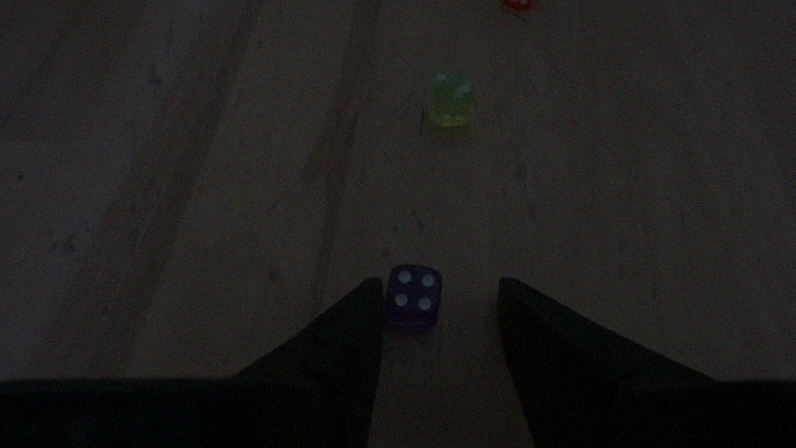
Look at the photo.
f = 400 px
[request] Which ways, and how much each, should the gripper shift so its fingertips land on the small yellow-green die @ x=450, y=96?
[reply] right by 0.6 cm, then up by 4.9 cm, then forward by 3.8 cm
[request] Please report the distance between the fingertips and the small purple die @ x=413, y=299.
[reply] approximately 1.0 cm
